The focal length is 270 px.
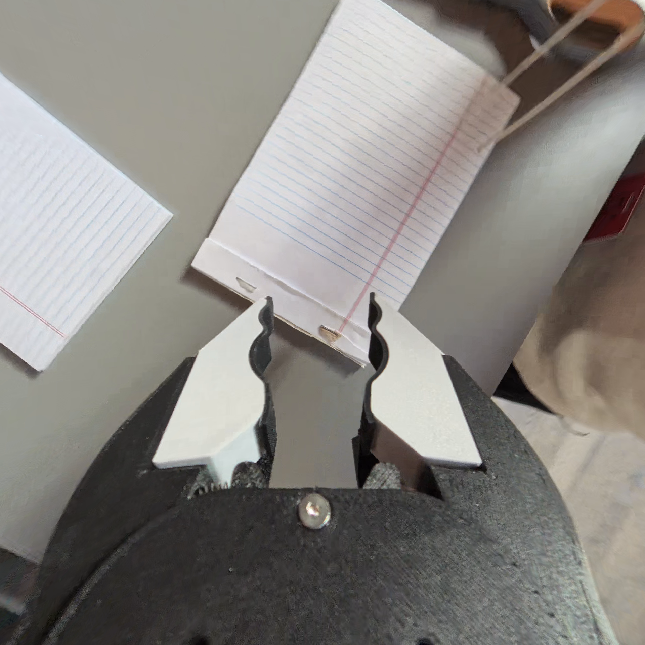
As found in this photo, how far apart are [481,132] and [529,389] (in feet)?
1.05

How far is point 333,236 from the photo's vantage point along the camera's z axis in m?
0.18

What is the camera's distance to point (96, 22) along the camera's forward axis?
0.17 meters

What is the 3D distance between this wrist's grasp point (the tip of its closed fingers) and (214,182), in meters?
0.10

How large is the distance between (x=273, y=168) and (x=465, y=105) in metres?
0.13

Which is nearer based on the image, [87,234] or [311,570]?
[311,570]

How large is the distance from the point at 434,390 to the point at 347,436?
12.1 centimetres

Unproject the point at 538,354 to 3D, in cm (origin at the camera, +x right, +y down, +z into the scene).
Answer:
(24.1, 3.6, 30.2)

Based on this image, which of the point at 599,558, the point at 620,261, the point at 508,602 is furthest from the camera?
the point at 599,558

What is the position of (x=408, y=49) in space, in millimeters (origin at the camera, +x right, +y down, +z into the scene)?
(55, -176, 175)

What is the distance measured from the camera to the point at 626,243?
0.654 feet

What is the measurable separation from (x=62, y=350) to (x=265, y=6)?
252 mm

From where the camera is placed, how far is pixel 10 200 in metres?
0.17

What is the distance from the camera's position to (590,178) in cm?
18.4

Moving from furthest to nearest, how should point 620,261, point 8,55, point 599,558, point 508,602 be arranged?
1. point 599,558
2. point 620,261
3. point 8,55
4. point 508,602

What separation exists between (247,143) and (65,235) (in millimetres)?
127

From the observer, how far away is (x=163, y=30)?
168 millimetres

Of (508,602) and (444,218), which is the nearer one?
(508,602)

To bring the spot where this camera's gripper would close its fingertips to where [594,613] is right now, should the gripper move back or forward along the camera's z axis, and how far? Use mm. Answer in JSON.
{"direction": "back", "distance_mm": 111}

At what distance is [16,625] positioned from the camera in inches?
44.35

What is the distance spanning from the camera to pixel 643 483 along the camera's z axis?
4.217ft

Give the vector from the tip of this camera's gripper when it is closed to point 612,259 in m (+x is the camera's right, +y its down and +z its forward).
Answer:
(0.226, -0.035, 0.057)

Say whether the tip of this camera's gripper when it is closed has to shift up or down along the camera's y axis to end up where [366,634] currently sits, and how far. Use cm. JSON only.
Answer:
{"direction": "down", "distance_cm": 5.8}

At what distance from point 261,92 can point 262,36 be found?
3.4cm

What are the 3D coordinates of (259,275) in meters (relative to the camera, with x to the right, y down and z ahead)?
(-0.041, -0.031, 0.176)

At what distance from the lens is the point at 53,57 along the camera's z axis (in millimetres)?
165

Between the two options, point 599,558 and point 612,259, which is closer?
point 612,259
